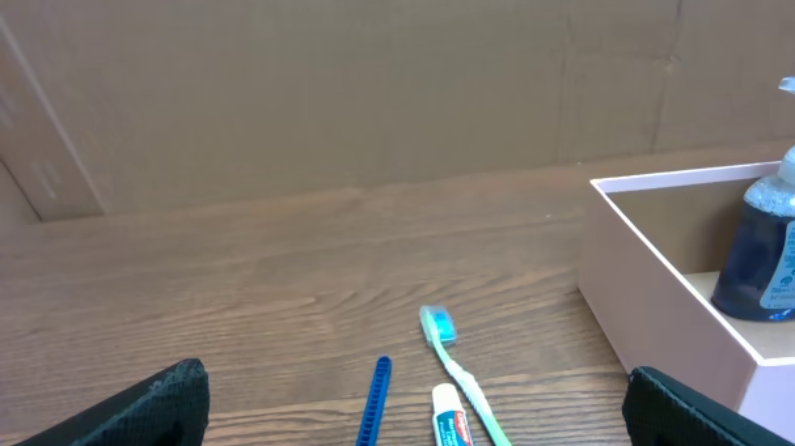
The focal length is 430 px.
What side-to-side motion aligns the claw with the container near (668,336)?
right by 138 mm

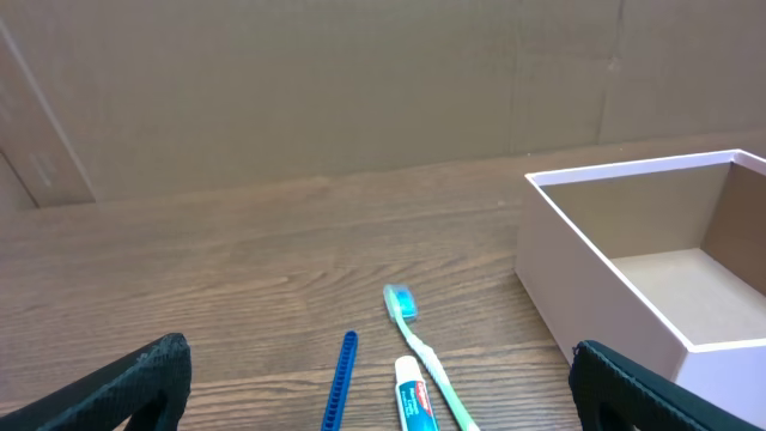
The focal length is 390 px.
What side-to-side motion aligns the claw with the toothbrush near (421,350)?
right by 28 mm

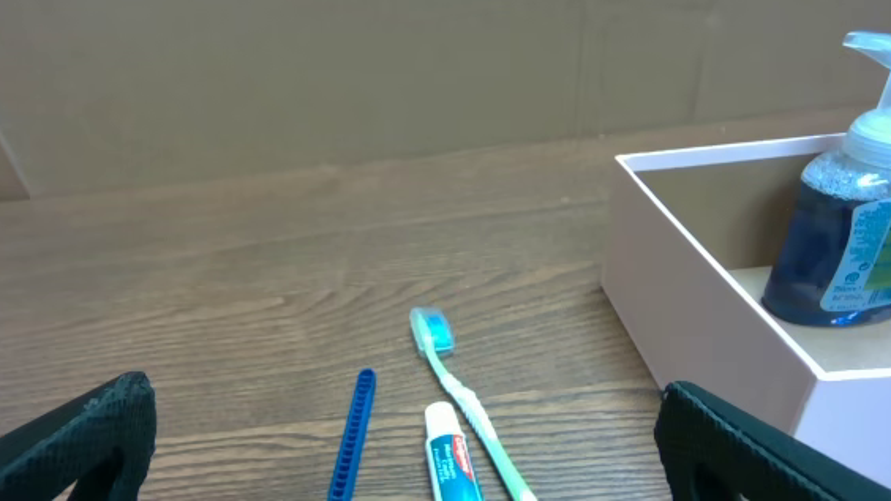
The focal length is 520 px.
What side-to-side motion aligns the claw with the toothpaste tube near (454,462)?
right by 21 mm

